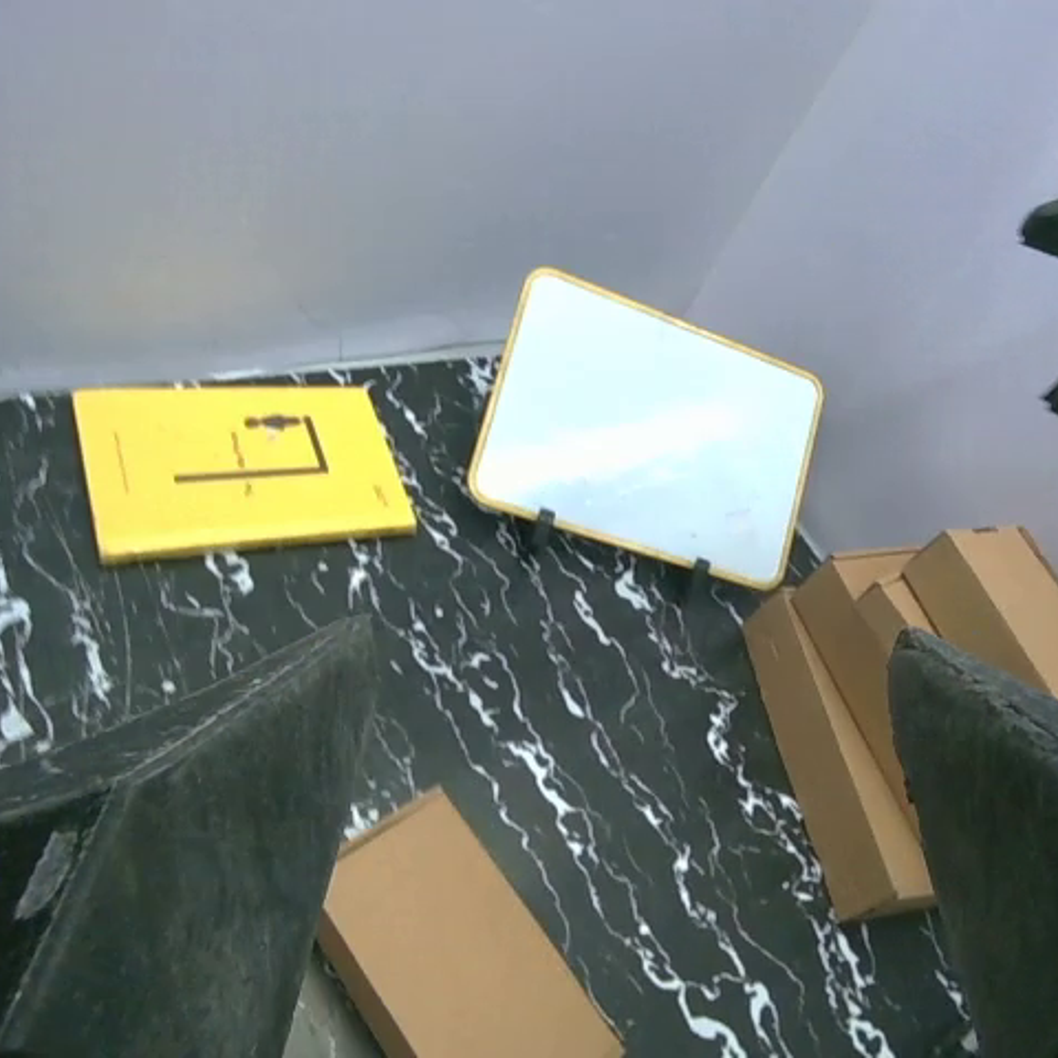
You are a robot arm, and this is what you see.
So how far is the cardboard near (437, 948) from the box near (867, 849) (cm)? 32.1
From the image, estimate how long the box near (867, 849) really is. (Unit: cm) 26.1
In this picture, how far from the camera is the box near (867, 849) (cm)? 62.8
What's the distance to the cardboard near (437, 948) from the camera position (cm)? 46.3
